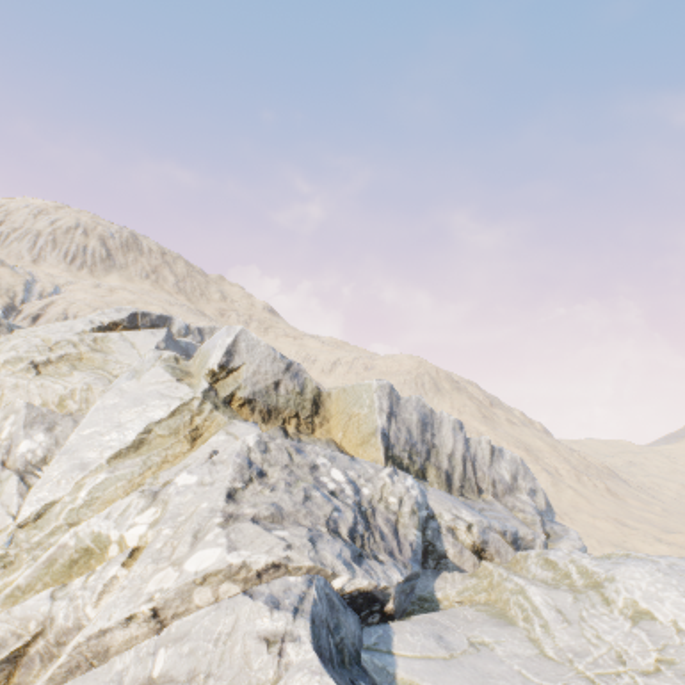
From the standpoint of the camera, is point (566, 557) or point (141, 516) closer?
point (141, 516)

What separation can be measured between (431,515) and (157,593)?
10543 millimetres

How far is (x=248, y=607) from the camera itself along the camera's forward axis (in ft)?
27.6

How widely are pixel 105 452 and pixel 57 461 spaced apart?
73.0 inches

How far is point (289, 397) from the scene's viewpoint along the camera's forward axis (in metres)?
23.4

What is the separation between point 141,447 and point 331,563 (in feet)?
37.6

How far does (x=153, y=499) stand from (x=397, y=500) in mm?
7116

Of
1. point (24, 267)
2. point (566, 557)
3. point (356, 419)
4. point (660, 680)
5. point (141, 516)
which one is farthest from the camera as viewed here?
point (24, 267)

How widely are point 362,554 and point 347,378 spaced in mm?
65590

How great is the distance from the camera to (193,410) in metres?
21.0

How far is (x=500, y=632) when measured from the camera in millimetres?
11244

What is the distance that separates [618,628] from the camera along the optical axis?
10360 mm

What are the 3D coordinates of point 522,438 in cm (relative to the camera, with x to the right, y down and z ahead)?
(2214, 1231, 6895)

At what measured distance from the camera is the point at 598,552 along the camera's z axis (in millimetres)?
42275

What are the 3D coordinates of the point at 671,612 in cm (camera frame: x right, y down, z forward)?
(653, 541, 1060)

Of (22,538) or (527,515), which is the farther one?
(527,515)

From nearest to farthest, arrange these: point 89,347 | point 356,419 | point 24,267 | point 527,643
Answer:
point 527,643 → point 356,419 → point 89,347 → point 24,267

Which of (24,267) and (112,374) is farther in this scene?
(24,267)

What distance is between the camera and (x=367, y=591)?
1187cm

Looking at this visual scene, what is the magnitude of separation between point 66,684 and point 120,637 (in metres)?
1.06

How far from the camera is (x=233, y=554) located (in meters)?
10.1

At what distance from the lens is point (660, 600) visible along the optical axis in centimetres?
1103

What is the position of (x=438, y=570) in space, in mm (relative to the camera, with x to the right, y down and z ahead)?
(3047, 7285, 17113)
